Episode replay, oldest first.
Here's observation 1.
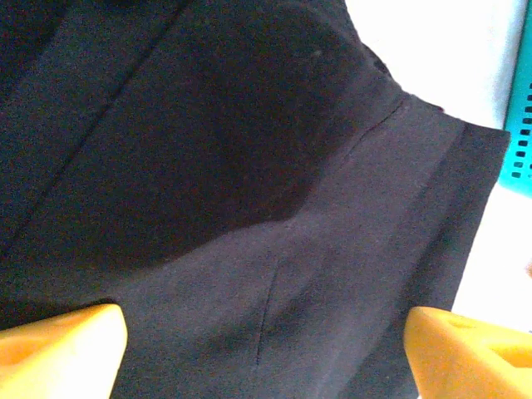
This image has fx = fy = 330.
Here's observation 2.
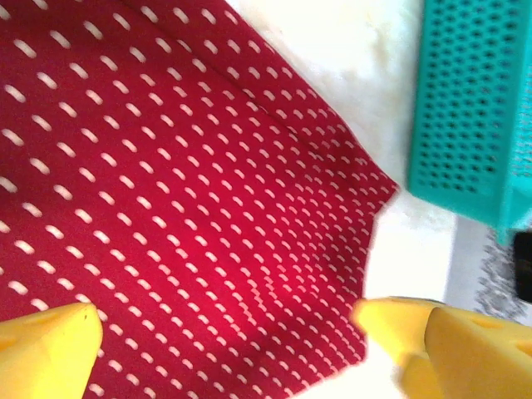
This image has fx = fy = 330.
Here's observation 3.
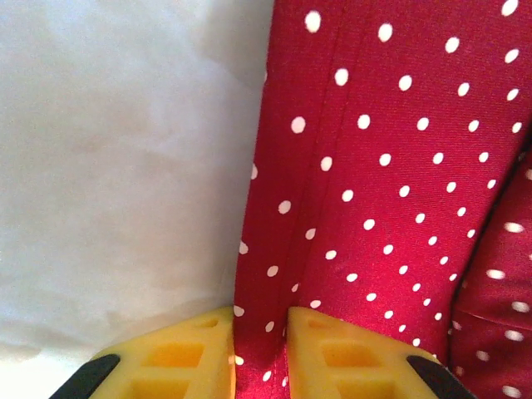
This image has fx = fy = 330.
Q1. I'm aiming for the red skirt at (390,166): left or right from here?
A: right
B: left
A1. A: right

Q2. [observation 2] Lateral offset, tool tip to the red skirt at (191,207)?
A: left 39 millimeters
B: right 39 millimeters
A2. A: left 39 millimeters

